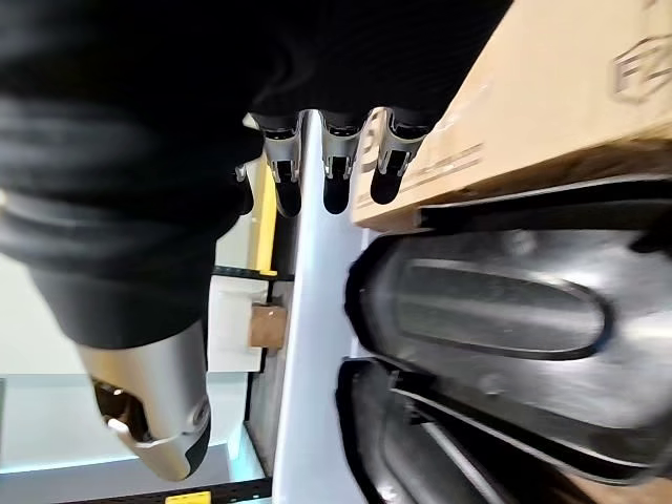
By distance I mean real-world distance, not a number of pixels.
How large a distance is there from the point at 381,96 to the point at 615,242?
195 millimetres

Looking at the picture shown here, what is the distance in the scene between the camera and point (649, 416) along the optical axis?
171mm

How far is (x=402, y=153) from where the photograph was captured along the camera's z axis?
5.27 inches

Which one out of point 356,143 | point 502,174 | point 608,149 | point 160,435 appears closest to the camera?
point 160,435

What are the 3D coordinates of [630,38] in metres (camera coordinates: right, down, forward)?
(0.169, -0.126, 0.175)

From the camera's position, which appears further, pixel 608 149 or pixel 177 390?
pixel 608 149

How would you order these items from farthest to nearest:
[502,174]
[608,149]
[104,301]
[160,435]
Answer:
[502,174]
[608,149]
[160,435]
[104,301]

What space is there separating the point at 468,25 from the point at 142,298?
0.262 feet

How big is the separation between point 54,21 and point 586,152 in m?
0.257

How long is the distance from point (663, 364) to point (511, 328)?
0.078m

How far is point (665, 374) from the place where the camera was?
0.168m

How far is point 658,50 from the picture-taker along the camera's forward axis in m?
0.163

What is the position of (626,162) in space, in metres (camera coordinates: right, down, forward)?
(0.188, -0.065, 0.202)

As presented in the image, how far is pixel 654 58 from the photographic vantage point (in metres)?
0.165

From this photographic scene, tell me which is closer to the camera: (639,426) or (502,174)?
(639,426)

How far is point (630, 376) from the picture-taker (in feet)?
0.590

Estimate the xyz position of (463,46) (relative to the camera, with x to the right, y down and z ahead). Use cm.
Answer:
(2.9, -4.4, 6.6)

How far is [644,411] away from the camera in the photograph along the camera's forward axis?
0.173 meters

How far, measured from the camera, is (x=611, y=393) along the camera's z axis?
18.6 cm

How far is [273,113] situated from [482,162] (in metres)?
0.235

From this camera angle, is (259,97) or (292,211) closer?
(259,97)

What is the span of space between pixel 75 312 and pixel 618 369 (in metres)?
0.250

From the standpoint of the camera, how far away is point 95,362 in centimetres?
7.0
